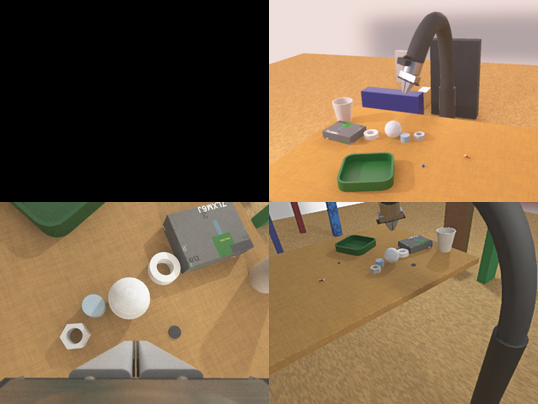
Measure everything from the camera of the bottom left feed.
- Checking: how far is the surface at (67,230) from my camera right now (metres)?
- 0.289 metres
- How far away does the nut seen at (67,334) sit from the point where this was shot (metres)?
- 0.253 metres
- Work out which of the box seen at (206,235) and the ball seen at (129,298) is closer to the camera.
- the ball
- Tell me the distance between the camera and the coin seen at (174,332). [metres]
- 0.286 metres
- what depth is the surface at (254,271) at
[metres]
- 0.310 metres
- In terms of distance to the camera, which is greater: the cylinder seen at (93,305) or the surface at (156,234)?
- the surface at (156,234)
- Less than 0.54 metres from the camera: is that where the surface at (214,358) is? Return a boolean.
- true
- Report the point-to-point distance between the box seen at (206,235) and the ball seen at (129,298). [metres]
- 0.195 metres
